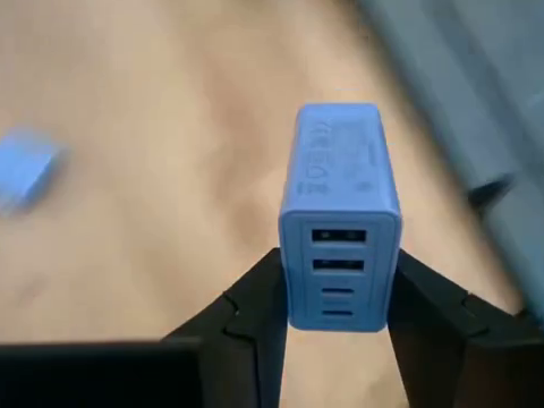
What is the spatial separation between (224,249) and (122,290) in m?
0.10

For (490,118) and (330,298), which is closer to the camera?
(330,298)

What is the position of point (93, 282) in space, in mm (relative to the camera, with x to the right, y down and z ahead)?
(-166, 74, 357)

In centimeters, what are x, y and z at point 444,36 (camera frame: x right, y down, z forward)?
(28.8, -27.9, 58.5)

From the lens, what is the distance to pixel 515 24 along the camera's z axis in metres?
0.64

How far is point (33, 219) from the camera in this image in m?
0.36

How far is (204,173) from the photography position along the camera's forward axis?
40.6 centimetres

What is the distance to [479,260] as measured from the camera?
0.47m

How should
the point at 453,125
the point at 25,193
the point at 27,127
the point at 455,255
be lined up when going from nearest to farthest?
the point at 25,193 < the point at 27,127 < the point at 455,255 < the point at 453,125

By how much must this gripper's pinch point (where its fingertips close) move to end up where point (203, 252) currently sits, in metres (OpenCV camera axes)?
(-0.090, 0.032, 0.280)

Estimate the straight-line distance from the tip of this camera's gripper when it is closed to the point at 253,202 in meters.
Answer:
0.31

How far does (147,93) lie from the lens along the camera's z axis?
16.16 inches

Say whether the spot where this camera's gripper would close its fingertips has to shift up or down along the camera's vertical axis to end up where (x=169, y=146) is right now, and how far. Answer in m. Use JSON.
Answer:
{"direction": "up", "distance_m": 0.079}

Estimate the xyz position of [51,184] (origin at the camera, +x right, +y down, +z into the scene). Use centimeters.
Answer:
(-20.9, -1.9, 36.7)

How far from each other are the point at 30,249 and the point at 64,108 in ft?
0.47

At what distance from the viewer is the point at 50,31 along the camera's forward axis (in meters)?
0.40

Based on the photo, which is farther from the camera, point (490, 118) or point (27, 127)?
point (490, 118)

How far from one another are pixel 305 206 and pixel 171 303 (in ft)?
1.05

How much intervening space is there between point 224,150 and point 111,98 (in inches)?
5.04

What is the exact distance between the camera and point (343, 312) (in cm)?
9.7

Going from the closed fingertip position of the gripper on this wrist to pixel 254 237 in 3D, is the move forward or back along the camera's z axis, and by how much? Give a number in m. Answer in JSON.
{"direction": "forward", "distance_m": 0.296}

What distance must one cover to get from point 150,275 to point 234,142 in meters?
0.17

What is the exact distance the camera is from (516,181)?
50.0cm

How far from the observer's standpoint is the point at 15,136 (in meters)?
0.37

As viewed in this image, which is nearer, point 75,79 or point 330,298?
point 330,298

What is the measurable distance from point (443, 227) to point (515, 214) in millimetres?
151

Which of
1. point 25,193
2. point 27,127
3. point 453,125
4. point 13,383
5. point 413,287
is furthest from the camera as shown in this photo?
point 453,125
